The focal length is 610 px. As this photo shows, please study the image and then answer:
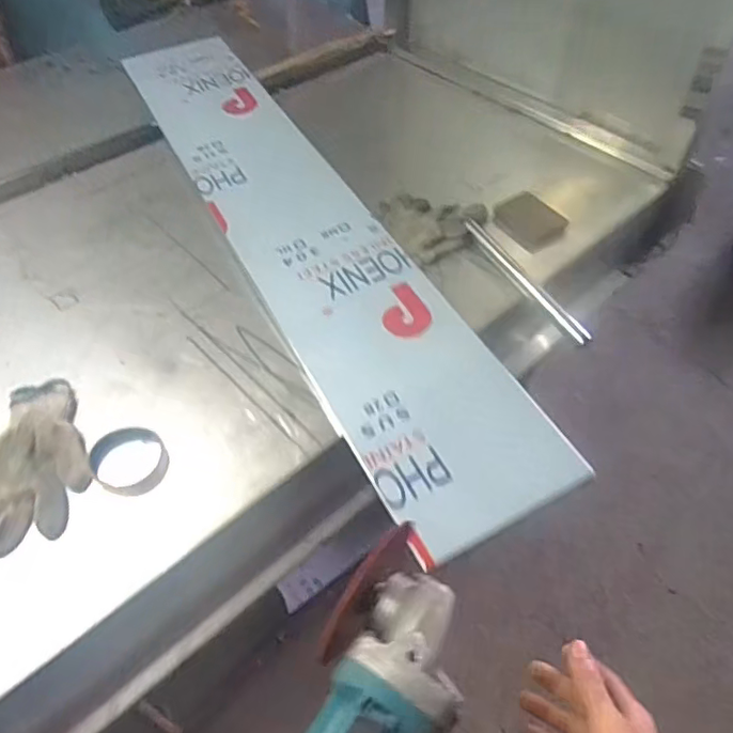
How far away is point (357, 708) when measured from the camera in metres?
0.34

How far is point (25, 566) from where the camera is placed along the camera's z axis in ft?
2.12

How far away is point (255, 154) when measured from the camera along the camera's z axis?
40.75 inches

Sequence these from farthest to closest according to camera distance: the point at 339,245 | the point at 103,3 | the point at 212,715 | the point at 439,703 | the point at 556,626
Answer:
the point at 103,3, the point at 556,626, the point at 212,715, the point at 339,245, the point at 439,703

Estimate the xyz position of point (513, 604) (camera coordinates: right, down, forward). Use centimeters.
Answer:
(32.8, 53.1, 136.6)

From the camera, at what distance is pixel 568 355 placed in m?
1.83

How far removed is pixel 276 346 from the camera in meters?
0.81

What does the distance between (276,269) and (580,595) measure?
108.0 centimetres

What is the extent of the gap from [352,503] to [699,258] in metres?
1.91

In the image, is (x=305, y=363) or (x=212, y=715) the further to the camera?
(x=212, y=715)

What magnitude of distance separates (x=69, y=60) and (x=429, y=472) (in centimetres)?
126.4

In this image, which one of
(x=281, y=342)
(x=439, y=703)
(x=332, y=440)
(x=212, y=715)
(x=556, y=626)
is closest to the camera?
(x=439, y=703)

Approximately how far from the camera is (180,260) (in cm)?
92.3

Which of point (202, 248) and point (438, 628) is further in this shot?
point (202, 248)

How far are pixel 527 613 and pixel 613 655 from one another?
0.22 metres

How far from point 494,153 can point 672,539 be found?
3.436 ft

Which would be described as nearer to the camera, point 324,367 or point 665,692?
point 324,367

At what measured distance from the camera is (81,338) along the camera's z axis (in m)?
0.82

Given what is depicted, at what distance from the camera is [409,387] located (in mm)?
755

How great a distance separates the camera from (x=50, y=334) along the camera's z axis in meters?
0.83

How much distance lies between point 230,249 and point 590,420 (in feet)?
3.85

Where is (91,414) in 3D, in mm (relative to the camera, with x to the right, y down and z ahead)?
(-333, 58, 740)

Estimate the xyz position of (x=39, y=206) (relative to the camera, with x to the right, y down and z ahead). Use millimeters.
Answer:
(-539, -263, 1007)
